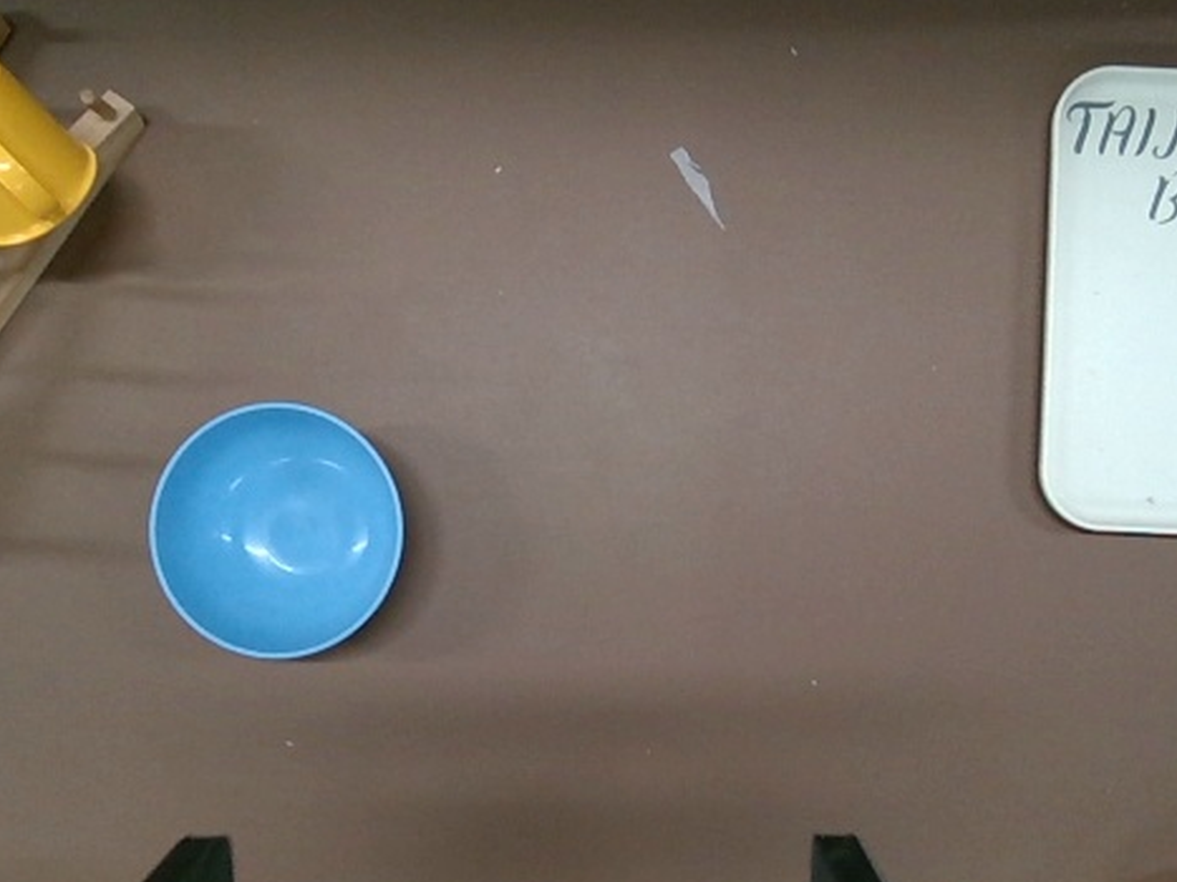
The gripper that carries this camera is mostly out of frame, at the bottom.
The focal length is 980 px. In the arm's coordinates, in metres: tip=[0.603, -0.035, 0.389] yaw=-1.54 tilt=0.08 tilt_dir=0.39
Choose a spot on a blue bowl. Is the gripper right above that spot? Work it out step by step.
Blue bowl: at (273, 527)
Spot straight below the gripper: (592, 590)
Offset right in the picture ~ -0.179 m
Offset up in the picture ~ 0.040 m
Picture right, in the arm's axes = (cos(yaw), sin(yaw)) = (cos(-1.54), sin(-1.54)) = (0.031, -1.000)
Picture up, in the arm's axes = (-sin(yaw), cos(yaw)) = (1.000, 0.031)
Move = offset right * picture right + offset up * picture up = -0.179 * (0.031, -1.000) + 0.040 * (1.000, 0.031) = (0.034, 0.180) m
Target = tip + move = (0.603, -0.035) + (0.034, 0.180) = (0.637, 0.145) m
Distance to move = sqrt(0.034**2 + 0.180**2) = 0.183 m
Lined up (within 0.02 m)? 0.183 >= 0.02, so no
